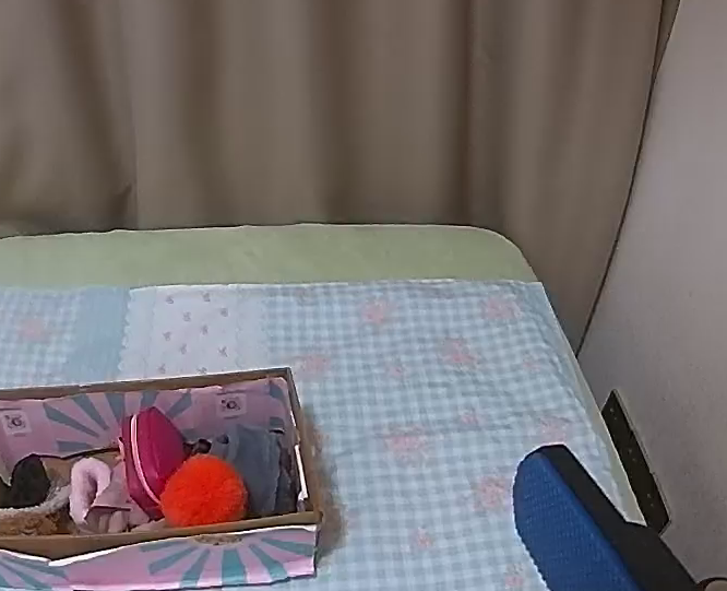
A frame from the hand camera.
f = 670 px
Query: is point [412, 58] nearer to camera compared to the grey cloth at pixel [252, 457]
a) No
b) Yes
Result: a) No
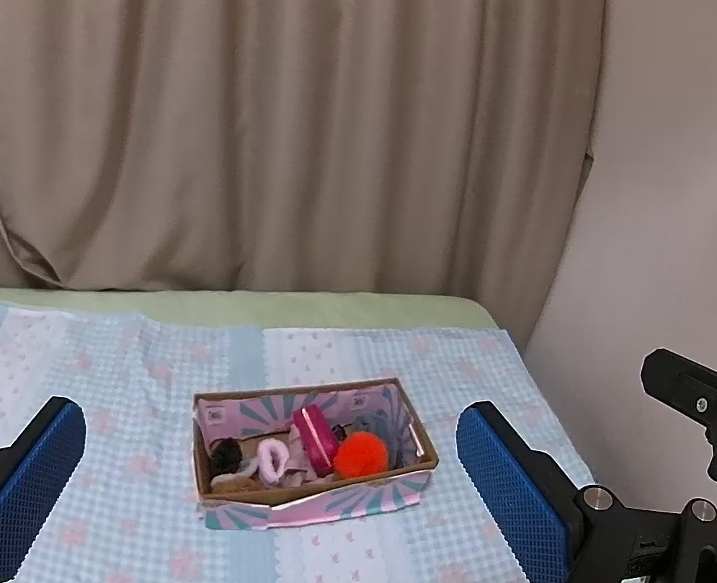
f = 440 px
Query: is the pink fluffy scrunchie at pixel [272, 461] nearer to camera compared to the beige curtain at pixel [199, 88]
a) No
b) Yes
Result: b) Yes
